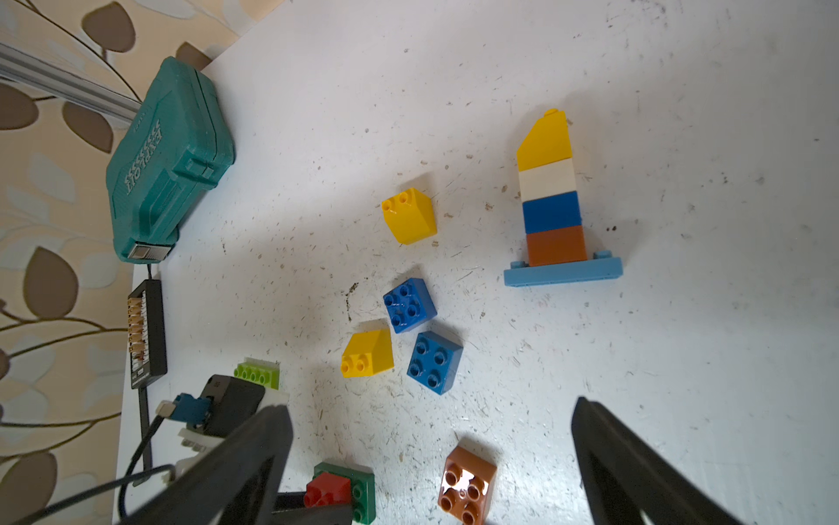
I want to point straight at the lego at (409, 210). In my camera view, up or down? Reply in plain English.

Up from the camera's view.

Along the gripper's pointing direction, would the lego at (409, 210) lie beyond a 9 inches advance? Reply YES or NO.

NO.

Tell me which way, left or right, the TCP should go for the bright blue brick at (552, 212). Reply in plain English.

For the bright blue brick at (552, 212), it's right.

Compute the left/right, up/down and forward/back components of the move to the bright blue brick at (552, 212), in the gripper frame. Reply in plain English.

You'd move 2.9 inches right, 1.2 inches up and 4.3 inches forward.

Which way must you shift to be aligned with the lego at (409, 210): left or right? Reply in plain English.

Left!

